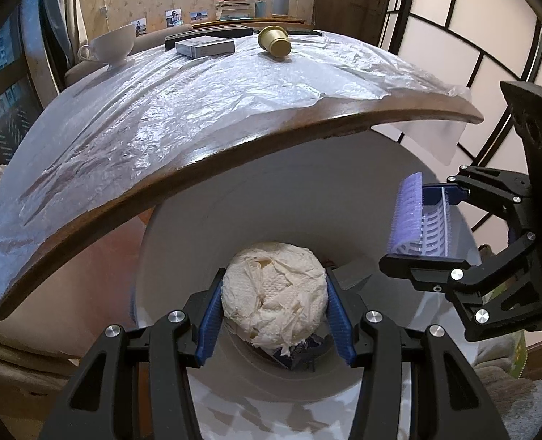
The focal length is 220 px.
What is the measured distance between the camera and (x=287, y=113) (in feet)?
0.389

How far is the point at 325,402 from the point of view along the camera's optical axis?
157 mm

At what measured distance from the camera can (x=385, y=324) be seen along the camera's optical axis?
6.8cm

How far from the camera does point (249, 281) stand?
0.099 meters

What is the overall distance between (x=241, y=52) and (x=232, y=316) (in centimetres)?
27.1

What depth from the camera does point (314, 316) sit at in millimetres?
91

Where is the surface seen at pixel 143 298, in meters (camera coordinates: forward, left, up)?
(0.095, 0.065, -0.039)

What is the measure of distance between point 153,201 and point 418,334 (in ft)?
0.418

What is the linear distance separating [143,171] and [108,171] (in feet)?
0.076

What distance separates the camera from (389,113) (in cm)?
14.1

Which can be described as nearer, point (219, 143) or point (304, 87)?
point (219, 143)

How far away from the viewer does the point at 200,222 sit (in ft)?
0.450

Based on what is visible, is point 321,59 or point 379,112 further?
point 321,59

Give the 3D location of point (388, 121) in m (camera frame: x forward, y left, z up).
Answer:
(0.146, -0.093, 0.079)

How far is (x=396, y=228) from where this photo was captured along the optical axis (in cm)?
11.9

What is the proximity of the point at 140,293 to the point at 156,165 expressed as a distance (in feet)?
0.209

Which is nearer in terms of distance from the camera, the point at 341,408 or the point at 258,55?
the point at 341,408

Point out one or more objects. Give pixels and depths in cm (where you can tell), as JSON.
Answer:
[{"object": "crumpled paper wad", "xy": [274, 293], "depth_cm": 9.7}, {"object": "gold capsule", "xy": [275, 40], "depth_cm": 17.9}, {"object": "white teacup", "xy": [111, 46]}, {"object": "flat grey box", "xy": [205, 46], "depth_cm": 18.6}, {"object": "clear plastic sheet", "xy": [189, 91]}, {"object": "white bin", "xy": [189, 246], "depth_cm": 12.9}]
